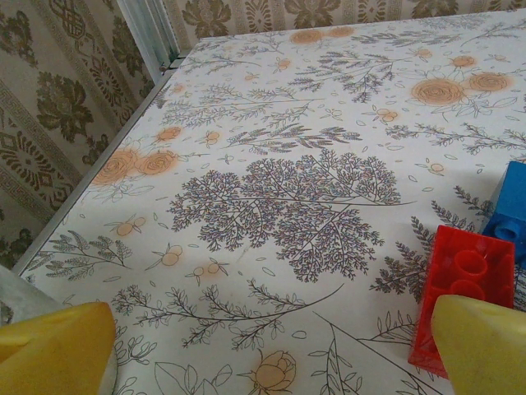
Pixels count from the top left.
(1) Which direction, right or left, do you sweep the blue brick at (510, 210) to get it closer to the gripper, as the camera sees it?
Solution: Left.
(2) Suppose the image were accidentally flipped top-to-bottom. On which side of centre would the red brick at (459, 288) then be, left or right?
Solution: Right.
(3) Which half of a non-mirrored copy of this photo contains the red brick at (459, 288), left or right?
Solution: Right.
